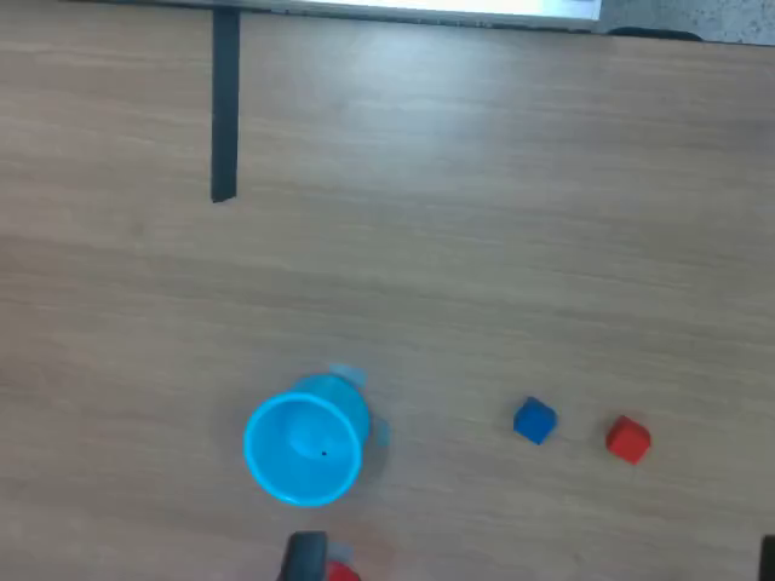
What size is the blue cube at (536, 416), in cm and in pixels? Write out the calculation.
Real span ≈ 3.1 cm
Edges: (525, 436), (545, 404)
Span in pixels = √((545 - 525)² + (436 - 404)²) = 38 px
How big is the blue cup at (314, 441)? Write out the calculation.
Real span ≈ 10.8 cm
Edges: (255, 477), (367, 409)
Span in pixels = √((367 - 255)² + (477 - 409)²) = 131 px
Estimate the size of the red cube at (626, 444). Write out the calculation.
Real span ≈ 3.0 cm
Edges: (619, 457), (637, 424)
Span in pixels = √((637 - 619)² + (457 - 424)²) = 38 px
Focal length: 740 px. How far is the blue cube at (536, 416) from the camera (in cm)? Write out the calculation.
Depth = focal length · real span / span in pixels = 740 · 3.1 / 38 = 60.4 cm
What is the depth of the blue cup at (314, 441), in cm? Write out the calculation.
Depth = focal length · real span / span in pixels = 740 · 10.8 / 131 = 61.0 cm
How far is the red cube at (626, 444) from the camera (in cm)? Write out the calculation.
Depth = focal length · real span / span in pixels = 740 · 3.0 / 38 = 58.4 cm
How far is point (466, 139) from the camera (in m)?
0.595
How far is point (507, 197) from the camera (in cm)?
59.9
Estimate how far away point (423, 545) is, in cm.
68.4
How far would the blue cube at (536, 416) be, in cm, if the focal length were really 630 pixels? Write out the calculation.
Depth = focal length · real span / span in pixels = 630 · 3.1 / 38 = 51.4 cm
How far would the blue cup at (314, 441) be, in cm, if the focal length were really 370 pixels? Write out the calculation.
Depth = focal length · real span / span in pixels = 370 · 10.8 / 131 = 30.5 cm
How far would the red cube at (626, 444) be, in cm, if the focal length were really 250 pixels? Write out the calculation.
Depth = focal length · real span / span in pixels = 250 · 3.0 / 38 = 19.7 cm
